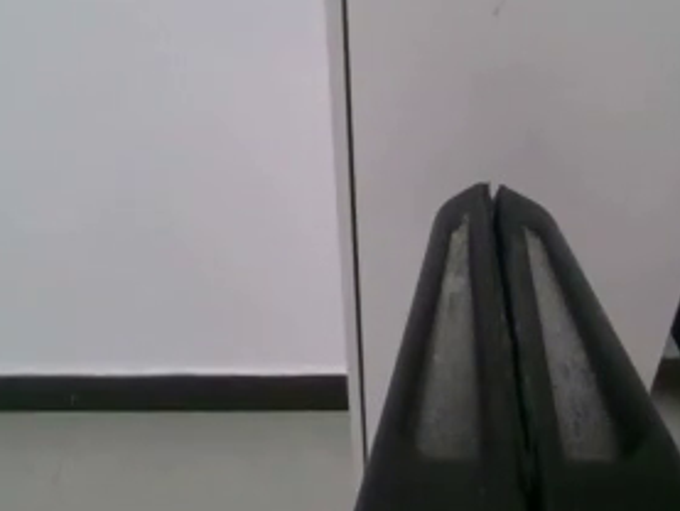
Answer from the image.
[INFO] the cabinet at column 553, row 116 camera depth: 0.452 m
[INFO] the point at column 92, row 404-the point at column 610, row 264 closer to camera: the point at column 610, row 264
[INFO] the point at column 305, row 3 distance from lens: 0.694 m
